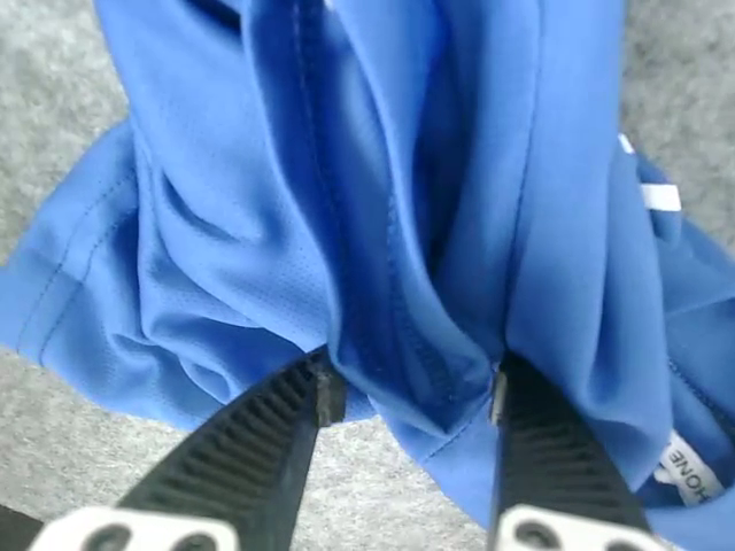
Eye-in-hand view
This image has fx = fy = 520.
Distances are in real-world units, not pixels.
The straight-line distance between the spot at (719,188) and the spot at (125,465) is 9.2 inches.
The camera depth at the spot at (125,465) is 8.6 inches.
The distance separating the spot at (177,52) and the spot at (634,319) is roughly 4.2 inches.
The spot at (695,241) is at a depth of 4.5 inches.
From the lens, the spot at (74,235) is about 5.3 inches away.
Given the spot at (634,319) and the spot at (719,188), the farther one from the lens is the spot at (719,188).
